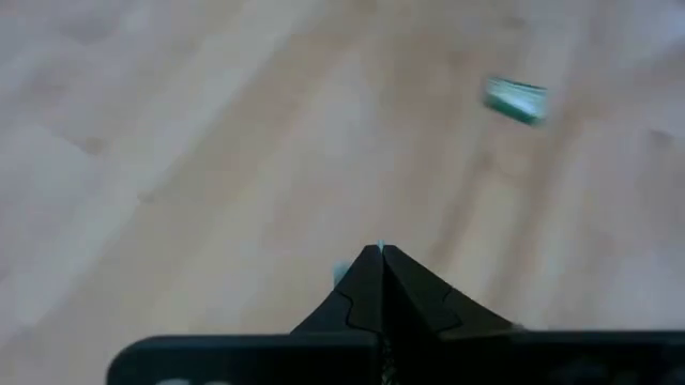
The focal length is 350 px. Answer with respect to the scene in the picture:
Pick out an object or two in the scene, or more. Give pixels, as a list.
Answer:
- packet (340, 274)

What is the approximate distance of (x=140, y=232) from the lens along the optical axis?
21.9 cm

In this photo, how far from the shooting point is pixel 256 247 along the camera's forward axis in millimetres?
229

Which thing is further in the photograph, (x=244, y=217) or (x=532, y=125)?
(x=532, y=125)

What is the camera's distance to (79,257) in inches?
8.22

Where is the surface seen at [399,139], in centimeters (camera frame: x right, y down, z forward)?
(4.3, -4.5, 27.5)

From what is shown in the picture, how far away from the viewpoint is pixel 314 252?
0.23 m

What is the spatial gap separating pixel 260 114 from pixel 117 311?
159 mm

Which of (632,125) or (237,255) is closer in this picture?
(237,255)

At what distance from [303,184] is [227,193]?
0.05 meters

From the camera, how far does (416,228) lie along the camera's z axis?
0.829ft

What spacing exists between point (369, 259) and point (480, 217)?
7.69 inches

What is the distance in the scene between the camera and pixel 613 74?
346mm

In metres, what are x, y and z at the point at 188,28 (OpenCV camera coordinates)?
(-0.126, -0.135, 0.277)

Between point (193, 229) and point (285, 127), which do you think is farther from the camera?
point (285, 127)

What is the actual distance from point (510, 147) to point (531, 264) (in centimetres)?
9.9

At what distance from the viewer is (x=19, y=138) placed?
226 mm

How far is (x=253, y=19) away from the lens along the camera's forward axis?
29.0cm
